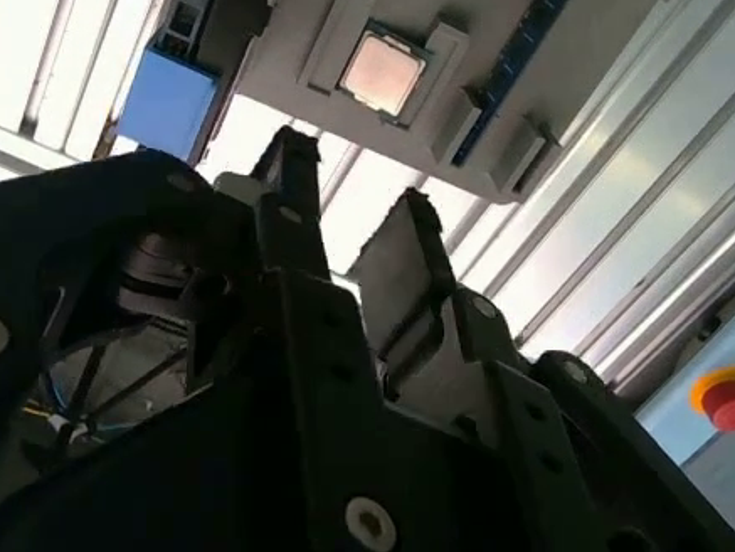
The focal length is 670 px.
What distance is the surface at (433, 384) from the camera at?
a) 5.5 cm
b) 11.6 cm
b) 11.6 cm
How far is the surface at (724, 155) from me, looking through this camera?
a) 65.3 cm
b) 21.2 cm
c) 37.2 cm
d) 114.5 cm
c) 37.2 cm
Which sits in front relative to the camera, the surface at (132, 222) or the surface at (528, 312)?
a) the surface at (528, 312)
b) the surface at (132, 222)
b) the surface at (132, 222)
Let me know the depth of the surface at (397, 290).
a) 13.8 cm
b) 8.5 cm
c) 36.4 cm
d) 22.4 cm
a) 13.8 cm
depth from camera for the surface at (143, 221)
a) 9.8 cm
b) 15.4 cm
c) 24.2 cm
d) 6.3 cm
a) 9.8 cm
